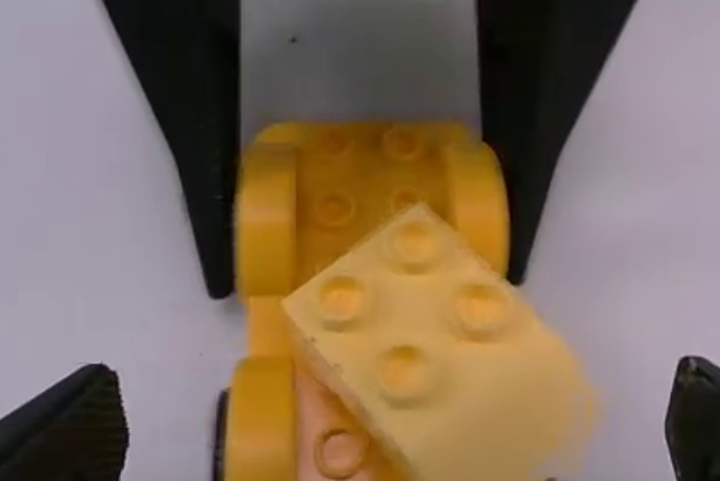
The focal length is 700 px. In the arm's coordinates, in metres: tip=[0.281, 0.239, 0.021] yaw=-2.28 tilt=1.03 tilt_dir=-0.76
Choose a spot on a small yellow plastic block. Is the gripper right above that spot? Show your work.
Small yellow plastic block: at (470, 394)
Spot straight below the gripper: (385, 425)
Offset right in the picture ≈ 0.014 m
Offset up in the picture ≈ 0.005 m
Picture right, in the arm's axes = (cos(yaw), sin(yaw)) = (cos(-2.28), sin(-2.28)) = (-0.651, -0.759)
Picture up, in the arm's axes = (-sin(yaw), cos(yaw)) = (0.759, -0.651)
Move = offset right × picture right + offset up × picture up = 0.014 × (-0.651, -0.759) + 0.005 × (0.759, -0.651) = (-0.005, -0.014) m
Goal = tip + move = (0.281, 0.239) + (-0.005, -0.014) = (0.276, 0.225) m
Length of the move = √((-0.005)² + (-0.014)²) = 0.015 m
Lined up (within 0.02 m)? 0.015 < 0.02, so yes
